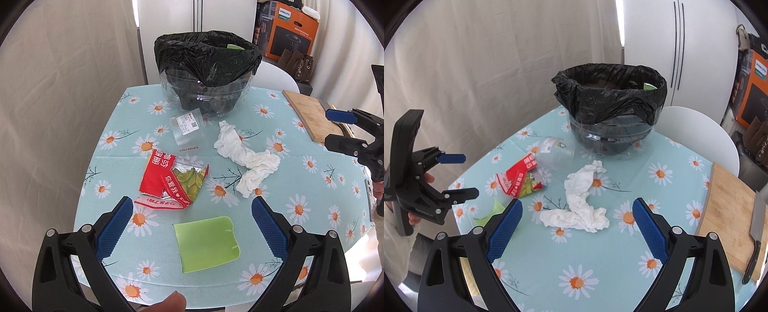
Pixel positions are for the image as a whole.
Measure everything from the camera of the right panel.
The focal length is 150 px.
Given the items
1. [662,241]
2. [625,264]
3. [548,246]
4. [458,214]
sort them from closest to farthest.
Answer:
[662,241]
[625,264]
[548,246]
[458,214]

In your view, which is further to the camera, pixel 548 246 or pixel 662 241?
pixel 548 246

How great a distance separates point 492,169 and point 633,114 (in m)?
0.392

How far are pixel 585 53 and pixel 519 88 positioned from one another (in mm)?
498

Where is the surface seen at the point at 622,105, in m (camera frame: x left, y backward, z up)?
(-0.074, -0.218, 0.087)

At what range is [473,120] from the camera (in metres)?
0.512

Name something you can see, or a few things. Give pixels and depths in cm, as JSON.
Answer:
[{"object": "crumpled tissue", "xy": [579, 204], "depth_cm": 26.6}]

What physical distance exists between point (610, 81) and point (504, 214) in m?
0.444

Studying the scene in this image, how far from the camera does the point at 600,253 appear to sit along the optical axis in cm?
21.8

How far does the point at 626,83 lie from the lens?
38.1 cm

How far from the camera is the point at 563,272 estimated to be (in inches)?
7.85

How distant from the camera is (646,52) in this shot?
88.7 centimetres

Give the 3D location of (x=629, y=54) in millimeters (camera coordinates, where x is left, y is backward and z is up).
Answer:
(-479, -1016, 944)

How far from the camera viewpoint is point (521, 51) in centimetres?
51.0

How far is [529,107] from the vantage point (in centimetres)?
70.9

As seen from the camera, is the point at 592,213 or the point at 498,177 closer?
the point at 592,213

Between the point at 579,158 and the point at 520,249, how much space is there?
25.5 cm

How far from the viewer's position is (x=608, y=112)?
0.234m
